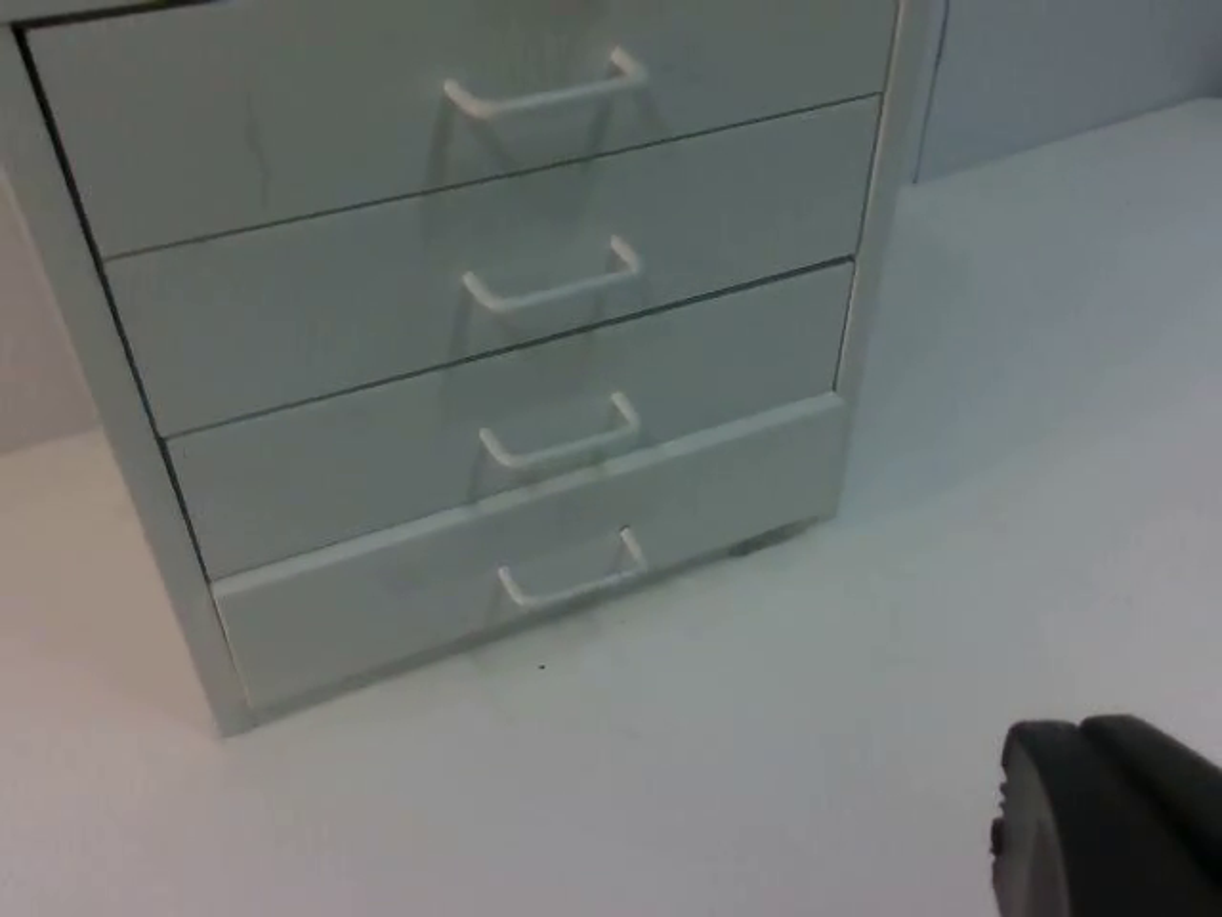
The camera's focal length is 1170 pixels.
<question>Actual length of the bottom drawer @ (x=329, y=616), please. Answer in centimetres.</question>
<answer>31.8 centimetres.</answer>
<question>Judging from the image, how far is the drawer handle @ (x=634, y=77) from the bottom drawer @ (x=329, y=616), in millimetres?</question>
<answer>264 millimetres.</answer>
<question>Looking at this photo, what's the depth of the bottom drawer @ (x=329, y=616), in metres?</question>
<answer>0.522 metres.</answer>
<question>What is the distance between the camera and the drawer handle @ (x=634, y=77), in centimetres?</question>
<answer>42.8 centimetres.</answer>
